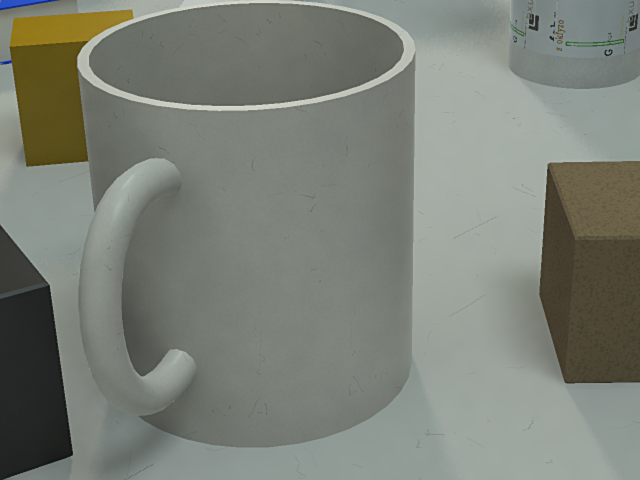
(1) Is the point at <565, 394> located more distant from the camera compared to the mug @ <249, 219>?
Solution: Yep
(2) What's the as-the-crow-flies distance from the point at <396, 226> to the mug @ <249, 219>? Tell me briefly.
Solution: Somewhere around 0.046 m.
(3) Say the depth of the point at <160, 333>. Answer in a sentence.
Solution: I'd estimate 0.339 m.
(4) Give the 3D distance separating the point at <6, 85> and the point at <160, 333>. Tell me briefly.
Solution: About 0.306 m apart.
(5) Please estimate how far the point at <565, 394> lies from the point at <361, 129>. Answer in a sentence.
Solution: The distance is about 0.107 m.
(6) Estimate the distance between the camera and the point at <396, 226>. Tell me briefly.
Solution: Maybe 0.342 m.
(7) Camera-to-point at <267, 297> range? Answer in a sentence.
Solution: The camera is 0.326 m from the point at <267, 297>.
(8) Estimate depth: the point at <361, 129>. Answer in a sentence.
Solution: It's about 0.317 m away.
